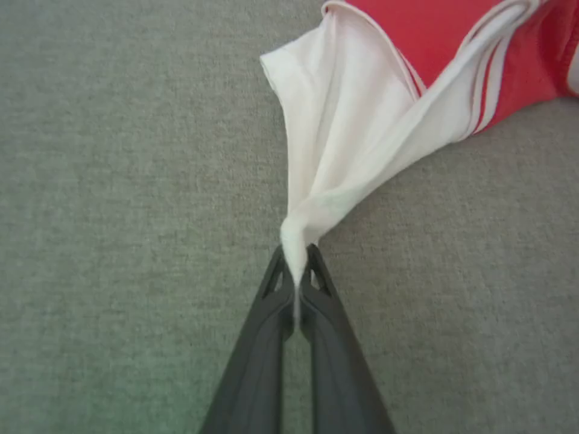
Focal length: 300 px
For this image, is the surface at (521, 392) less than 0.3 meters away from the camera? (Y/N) Y.
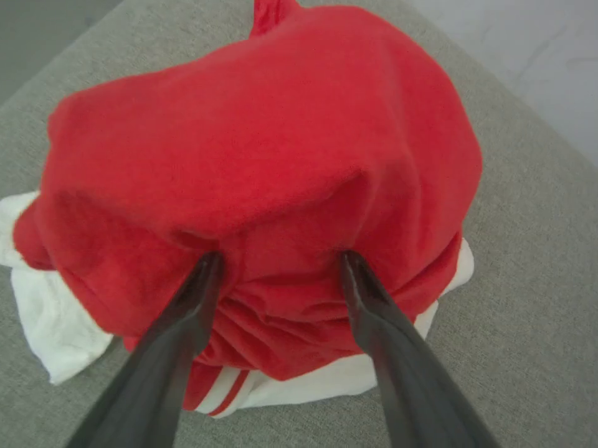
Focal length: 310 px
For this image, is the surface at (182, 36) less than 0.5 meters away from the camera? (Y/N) Y.
